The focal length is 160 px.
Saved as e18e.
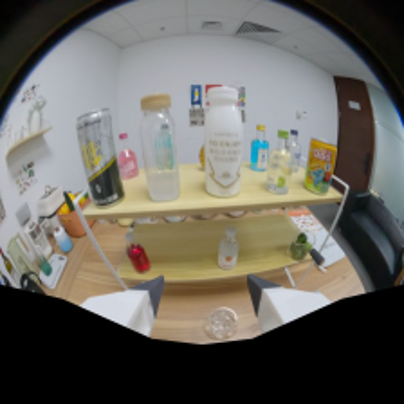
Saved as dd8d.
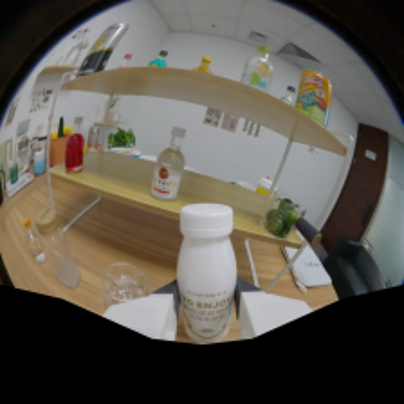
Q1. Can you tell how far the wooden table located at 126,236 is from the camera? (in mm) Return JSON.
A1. {"estimate_mm": 336}

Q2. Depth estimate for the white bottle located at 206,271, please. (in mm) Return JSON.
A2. {"estimate_mm": 94}

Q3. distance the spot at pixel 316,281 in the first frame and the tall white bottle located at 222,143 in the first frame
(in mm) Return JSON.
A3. {"estimate_mm": 538}

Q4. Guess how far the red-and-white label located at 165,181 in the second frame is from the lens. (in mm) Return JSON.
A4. {"estimate_mm": 195}

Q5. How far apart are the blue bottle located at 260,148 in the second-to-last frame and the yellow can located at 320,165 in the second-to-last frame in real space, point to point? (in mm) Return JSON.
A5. {"estimate_mm": 127}

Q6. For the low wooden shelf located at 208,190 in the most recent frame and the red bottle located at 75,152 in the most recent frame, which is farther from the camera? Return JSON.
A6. {"estimate": "low wooden shelf"}

